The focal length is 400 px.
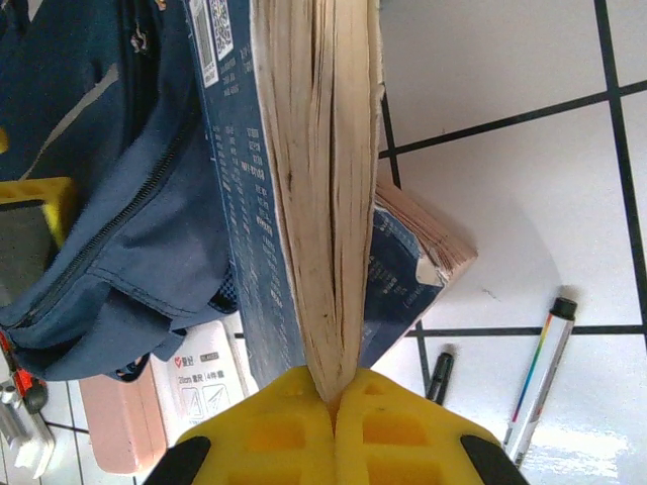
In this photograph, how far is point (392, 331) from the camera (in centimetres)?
19.4

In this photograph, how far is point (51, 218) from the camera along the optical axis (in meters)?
0.20

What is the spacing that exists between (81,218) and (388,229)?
5.81 inches

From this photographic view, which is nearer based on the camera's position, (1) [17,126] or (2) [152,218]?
(2) [152,218]

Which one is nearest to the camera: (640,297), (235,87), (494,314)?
(235,87)

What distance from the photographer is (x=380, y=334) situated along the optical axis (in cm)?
19.7

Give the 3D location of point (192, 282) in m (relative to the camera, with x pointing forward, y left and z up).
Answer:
(0.226, 0.074, -0.020)

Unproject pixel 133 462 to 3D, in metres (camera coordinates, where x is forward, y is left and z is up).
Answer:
(0.321, 0.154, -0.175)

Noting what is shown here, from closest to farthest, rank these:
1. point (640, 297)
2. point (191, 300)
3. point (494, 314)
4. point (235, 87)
1. point (235, 87)
2. point (640, 297)
3. point (494, 314)
4. point (191, 300)

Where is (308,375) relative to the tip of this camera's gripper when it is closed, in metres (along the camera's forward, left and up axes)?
(-0.008, 0.005, 0.007)

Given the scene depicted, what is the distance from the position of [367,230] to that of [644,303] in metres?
0.16

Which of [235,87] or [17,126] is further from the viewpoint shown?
[17,126]

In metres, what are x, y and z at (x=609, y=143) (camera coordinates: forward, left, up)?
(0.168, -0.121, 0.044)

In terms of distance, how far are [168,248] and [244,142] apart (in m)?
0.13

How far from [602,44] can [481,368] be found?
0.15 metres

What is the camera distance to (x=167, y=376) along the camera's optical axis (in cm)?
33.2

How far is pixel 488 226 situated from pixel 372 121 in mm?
154

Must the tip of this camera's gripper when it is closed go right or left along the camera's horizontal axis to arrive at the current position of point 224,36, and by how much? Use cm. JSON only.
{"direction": "left", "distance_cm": 2.7}

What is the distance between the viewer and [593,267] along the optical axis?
174 mm

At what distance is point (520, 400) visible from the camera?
0.19 metres

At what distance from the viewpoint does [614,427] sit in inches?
6.89

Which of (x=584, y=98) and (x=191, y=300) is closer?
(x=584, y=98)

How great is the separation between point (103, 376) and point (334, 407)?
12.93 inches

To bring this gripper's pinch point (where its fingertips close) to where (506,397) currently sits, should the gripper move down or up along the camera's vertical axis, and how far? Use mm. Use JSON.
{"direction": "down", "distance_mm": 40}

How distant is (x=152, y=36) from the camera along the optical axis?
0.683 ft

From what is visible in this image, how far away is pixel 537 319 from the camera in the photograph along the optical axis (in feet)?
0.61

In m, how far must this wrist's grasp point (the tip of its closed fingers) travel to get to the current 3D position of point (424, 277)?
0.10
